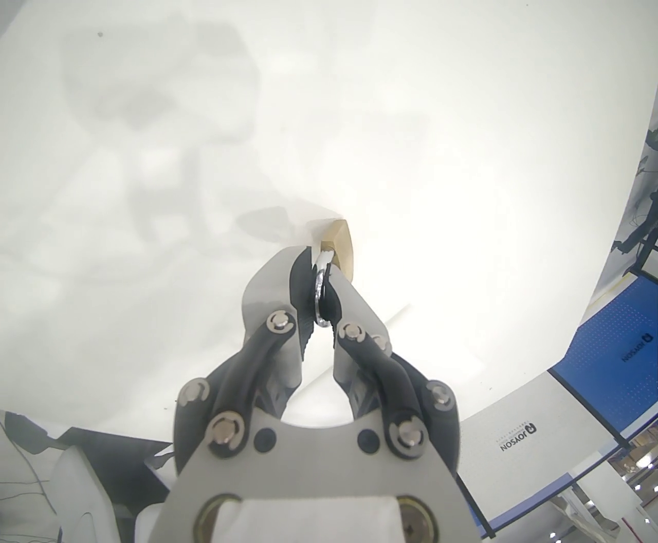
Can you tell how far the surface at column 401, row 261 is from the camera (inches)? 7.5 in
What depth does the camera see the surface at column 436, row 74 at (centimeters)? 11.4 cm
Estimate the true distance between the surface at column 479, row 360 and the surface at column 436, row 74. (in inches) 17.1 in
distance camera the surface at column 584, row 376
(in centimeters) 221.3 cm
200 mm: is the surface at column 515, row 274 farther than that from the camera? yes
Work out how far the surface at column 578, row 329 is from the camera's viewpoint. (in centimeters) 244.5 cm
